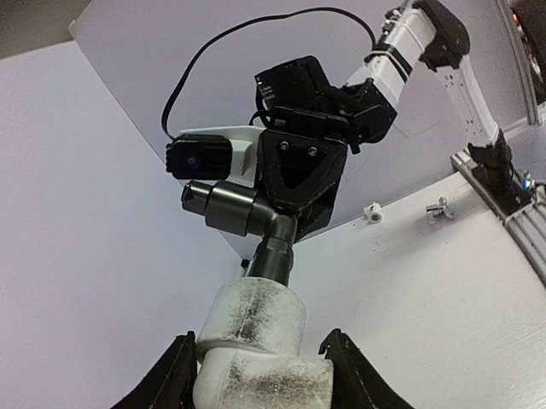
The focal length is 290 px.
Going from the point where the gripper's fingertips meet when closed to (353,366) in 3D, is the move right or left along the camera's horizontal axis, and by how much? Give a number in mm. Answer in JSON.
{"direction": "right", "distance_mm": 24}

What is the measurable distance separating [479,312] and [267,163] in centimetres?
46.5

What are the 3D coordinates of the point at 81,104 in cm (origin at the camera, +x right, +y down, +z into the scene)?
(-49.0, -25.3, 63.7)

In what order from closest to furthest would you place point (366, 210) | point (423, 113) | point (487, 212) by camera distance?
point (487, 212), point (423, 113), point (366, 210)

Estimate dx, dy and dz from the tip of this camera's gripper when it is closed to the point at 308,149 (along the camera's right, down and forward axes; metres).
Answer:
(0.031, -0.088, 0.115)

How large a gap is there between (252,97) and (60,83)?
20.49 inches

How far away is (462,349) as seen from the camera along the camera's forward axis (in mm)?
350

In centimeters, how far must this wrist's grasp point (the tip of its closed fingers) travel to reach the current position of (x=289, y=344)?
0.8

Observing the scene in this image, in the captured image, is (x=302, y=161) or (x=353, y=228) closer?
(x=302, y=161)

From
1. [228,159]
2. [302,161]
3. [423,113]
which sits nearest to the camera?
[302,161]

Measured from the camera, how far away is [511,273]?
38.3cm

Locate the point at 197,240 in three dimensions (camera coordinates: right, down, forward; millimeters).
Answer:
(-204, 123, 846)

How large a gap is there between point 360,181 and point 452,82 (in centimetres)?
40.8

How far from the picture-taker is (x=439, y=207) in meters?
0.61

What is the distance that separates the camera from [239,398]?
65 mm

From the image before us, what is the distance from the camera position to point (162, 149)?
83.0 cm

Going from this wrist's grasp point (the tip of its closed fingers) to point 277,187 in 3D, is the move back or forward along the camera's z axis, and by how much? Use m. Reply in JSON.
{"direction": "forward", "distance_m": 0.078}

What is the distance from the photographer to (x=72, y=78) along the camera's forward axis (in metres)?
0.63

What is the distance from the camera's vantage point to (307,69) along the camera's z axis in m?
0.28

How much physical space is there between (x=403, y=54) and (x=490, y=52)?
49.2 centimetres

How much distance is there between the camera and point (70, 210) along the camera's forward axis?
516 millimetres

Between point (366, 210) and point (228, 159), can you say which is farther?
point (366, 210)

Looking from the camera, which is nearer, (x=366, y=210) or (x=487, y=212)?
(x=487, y=212)

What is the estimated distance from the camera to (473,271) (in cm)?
44.6

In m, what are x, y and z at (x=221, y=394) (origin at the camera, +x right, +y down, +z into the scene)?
(-0.012, 0.054, 0.067)

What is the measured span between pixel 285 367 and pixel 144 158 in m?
0.82

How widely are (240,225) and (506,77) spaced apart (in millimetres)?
850
